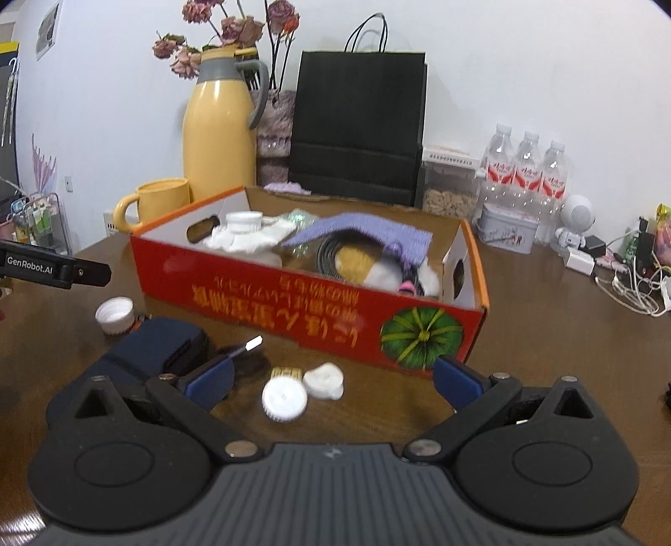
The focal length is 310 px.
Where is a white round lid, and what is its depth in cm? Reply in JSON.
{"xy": [285, 395], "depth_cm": 18.9}
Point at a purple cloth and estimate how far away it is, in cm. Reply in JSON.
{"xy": [406, 241], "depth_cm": 27.7}
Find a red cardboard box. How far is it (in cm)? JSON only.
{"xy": [352, 321], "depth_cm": 22.4}
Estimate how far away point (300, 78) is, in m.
0.527
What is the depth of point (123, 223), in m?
0.411
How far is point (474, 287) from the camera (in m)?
0.232
